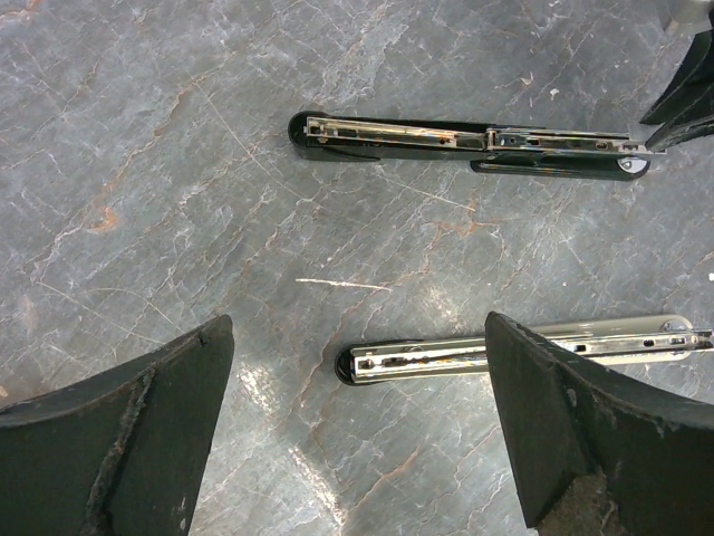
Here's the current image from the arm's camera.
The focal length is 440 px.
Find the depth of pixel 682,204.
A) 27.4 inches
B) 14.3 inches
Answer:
B)
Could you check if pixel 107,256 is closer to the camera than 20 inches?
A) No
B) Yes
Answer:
B)
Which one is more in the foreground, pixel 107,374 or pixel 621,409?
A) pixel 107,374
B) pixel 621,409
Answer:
B)
